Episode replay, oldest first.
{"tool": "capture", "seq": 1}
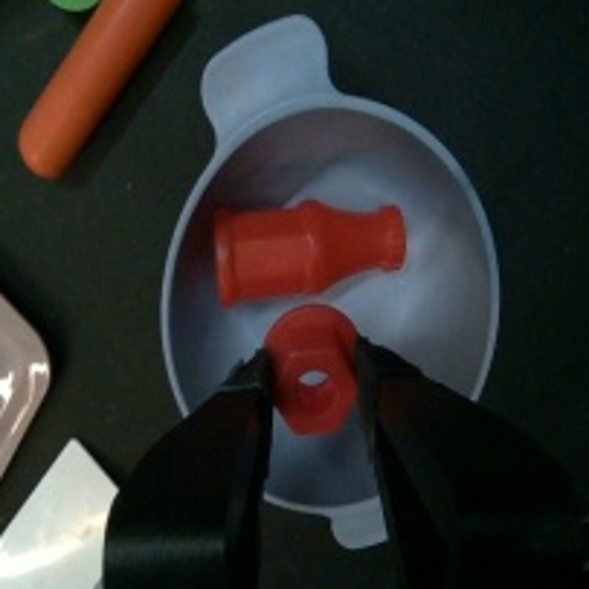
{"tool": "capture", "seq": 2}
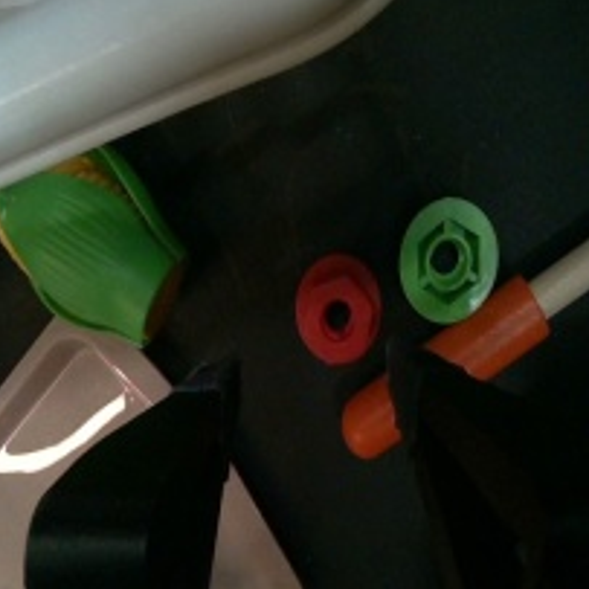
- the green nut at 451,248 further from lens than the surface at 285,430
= Nope.
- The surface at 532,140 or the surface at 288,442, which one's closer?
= surface at 532,140
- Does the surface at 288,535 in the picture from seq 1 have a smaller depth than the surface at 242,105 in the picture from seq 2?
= Nope.
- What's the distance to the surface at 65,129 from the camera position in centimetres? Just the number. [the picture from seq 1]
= 17.3
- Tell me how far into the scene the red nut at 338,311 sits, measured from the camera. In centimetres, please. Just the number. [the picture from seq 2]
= 18.4
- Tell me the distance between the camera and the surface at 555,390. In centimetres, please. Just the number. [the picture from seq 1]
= 23.3
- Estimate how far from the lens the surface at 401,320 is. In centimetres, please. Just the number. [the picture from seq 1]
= 20.4
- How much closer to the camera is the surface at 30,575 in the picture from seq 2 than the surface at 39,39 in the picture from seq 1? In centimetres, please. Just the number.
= 12.0
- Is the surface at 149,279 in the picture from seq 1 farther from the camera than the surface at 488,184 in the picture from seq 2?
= Yep.
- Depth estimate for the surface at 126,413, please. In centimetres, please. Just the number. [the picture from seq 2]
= 20.5
